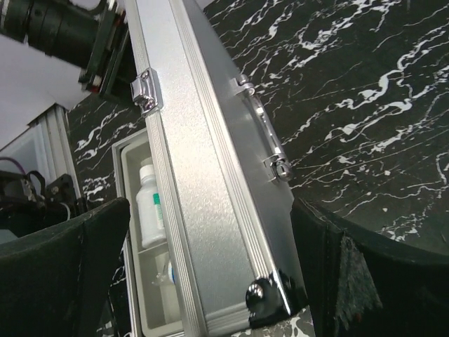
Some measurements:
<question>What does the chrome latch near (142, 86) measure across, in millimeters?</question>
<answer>~14 mm</answer>
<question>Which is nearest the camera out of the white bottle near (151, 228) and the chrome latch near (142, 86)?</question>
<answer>The chrome latch</answer>
